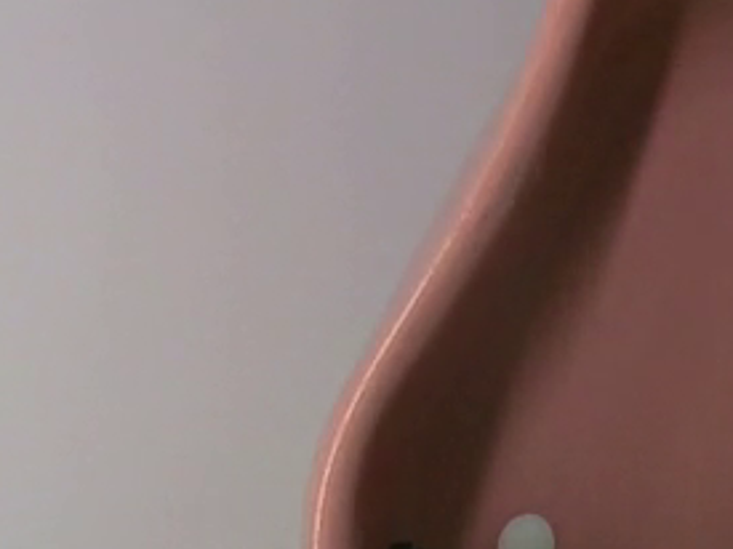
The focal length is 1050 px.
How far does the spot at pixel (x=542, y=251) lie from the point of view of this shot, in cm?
9.7 centimeters
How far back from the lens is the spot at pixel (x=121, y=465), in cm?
47.6 centimeters
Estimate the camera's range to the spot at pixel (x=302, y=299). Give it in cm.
50.4 centimeters
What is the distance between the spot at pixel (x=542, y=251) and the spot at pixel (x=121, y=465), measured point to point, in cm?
41.0 centimeters
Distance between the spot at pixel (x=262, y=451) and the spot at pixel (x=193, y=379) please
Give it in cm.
4.7 centimeters
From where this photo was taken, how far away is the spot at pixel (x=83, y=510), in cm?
47.0 centimeters
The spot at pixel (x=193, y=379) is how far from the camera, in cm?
48.7 centimeters
